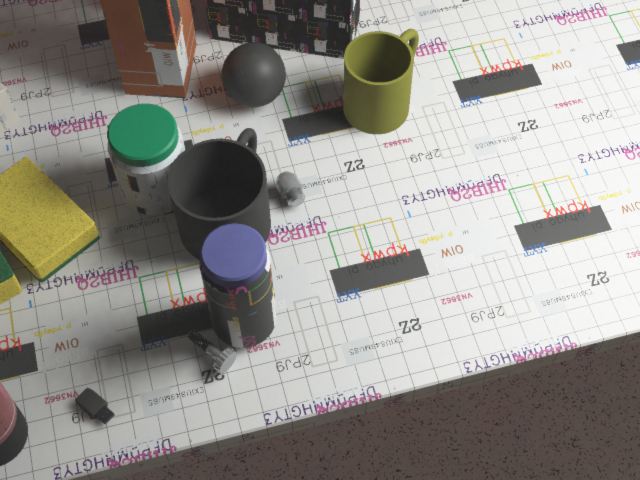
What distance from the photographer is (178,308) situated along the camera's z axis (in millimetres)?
1003

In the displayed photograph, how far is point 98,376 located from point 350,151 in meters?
0.340

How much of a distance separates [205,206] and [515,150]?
1.054ft

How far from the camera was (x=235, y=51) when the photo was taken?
1.084 m

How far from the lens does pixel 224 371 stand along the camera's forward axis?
38.00 inches

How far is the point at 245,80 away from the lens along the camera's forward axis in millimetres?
1072

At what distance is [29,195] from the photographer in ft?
3.393

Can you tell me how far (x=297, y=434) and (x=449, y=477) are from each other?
0.857 ft

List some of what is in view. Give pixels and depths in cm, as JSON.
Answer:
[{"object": "plug", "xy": [94, 405], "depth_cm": 94.5}, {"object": "mug", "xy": [219, 189], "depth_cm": 106.6}]

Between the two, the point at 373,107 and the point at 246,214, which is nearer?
the point at 246,214

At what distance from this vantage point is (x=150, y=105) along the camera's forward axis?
100.2 centimetres

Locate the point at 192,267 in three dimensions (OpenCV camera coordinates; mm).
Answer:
(-123, 26, 1025)

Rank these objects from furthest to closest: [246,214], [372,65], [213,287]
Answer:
[372,65]
[246,214]
[213,287]

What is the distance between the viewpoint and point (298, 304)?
3.293 feet

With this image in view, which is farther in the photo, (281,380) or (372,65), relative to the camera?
(372,65)

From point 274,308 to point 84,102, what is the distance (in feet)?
1.109

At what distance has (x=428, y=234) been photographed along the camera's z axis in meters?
1.041

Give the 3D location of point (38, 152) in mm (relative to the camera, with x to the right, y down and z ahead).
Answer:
(-290, -90, 1097)
